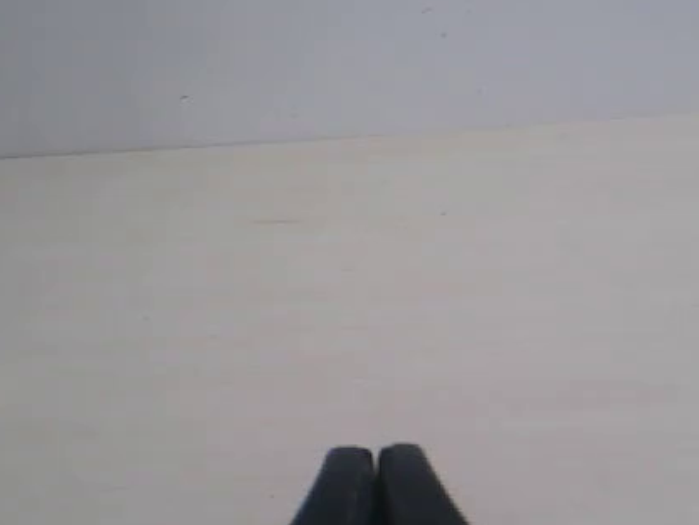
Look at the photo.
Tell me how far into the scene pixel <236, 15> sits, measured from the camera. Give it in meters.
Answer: The camera is 0.642 meters from pixel <236, 15>.
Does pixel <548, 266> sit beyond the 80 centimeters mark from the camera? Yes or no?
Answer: No
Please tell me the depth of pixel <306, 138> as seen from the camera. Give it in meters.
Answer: Around 0.693 meters.
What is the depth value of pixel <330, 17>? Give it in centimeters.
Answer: Its depth is about 64.4 centimeters.
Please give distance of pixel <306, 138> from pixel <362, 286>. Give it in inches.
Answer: I'd say 9.3 inches.
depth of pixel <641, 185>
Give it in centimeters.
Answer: 58.9 centimeters from the camera.
